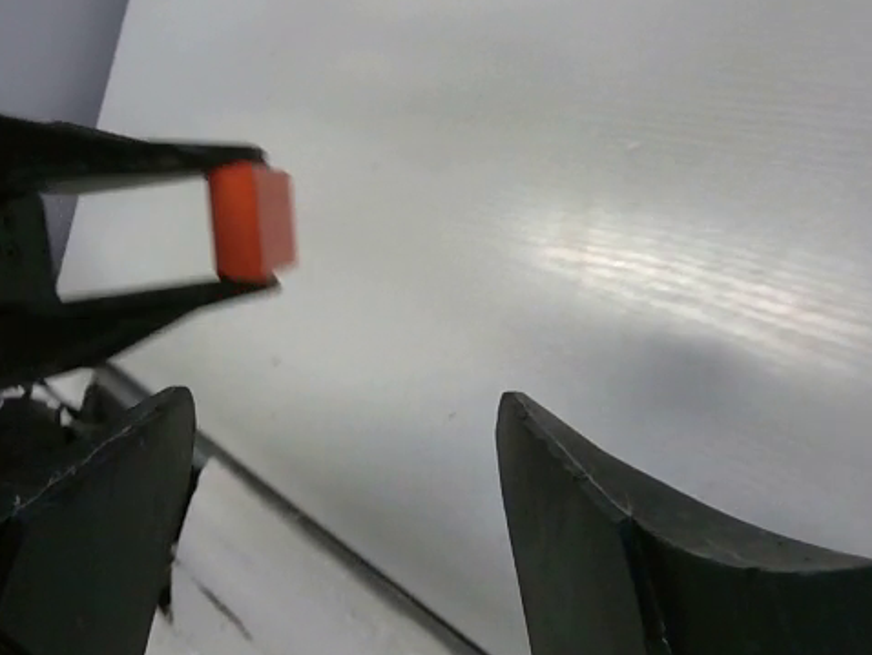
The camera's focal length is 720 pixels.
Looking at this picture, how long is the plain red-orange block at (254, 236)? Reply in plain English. 1.2 inches, roughly.
